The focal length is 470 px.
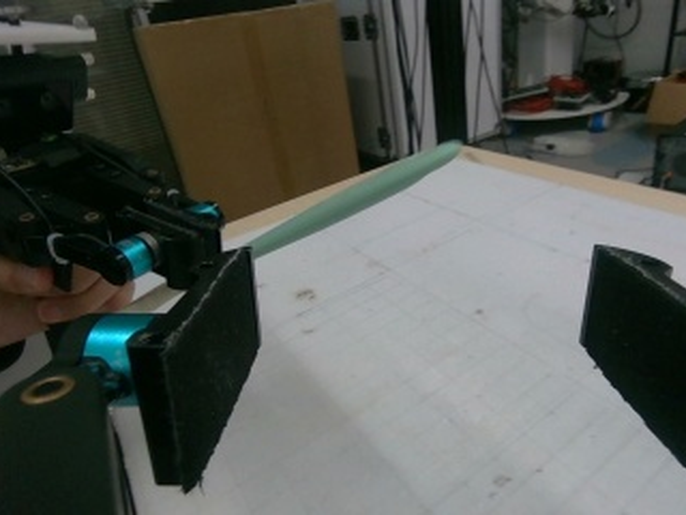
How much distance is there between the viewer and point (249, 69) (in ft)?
5.950

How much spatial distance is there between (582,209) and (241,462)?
411 millimetres

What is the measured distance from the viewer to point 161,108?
1.772 meters

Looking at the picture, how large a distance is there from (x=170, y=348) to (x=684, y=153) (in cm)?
178.1

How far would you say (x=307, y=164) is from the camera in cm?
203.2

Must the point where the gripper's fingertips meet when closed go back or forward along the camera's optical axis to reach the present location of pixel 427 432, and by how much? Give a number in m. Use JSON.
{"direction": "forward", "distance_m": 0.159}

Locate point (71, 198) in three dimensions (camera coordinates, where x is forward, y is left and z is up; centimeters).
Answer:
(22.9, 12.9, 2.8)

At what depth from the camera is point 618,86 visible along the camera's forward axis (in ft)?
9.288

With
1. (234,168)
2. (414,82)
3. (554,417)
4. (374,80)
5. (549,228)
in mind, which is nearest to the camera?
(554,417)

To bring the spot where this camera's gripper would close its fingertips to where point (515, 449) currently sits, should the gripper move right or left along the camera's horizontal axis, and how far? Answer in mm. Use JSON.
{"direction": "right", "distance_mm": 79}

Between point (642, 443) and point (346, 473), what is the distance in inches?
6.32

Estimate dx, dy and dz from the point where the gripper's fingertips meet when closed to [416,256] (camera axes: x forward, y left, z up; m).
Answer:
(0.344, -0.057, 0.009)

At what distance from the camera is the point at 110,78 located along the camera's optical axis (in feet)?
7.151

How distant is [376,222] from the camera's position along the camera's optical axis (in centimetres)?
54.2

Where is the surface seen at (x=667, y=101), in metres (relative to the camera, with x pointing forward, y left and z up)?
(2.245, -1.649, 0.790)

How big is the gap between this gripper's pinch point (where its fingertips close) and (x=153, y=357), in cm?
6.2

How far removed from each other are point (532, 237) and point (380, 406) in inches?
9.88

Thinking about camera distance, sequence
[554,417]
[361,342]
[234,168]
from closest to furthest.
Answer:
1. [554,417]
2. [361,342]
3. [234,168]

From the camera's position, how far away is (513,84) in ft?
9.785

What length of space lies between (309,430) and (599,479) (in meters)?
0.163

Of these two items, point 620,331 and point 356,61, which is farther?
point 356,61

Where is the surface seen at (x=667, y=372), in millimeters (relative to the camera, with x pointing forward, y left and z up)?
(74, -54, -19)

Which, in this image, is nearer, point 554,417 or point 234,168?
point 554,417

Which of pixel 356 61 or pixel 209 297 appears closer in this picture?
pixel 209 297

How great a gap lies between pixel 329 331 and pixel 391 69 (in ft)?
6.406

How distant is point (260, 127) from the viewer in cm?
190.2

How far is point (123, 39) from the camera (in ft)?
7.015
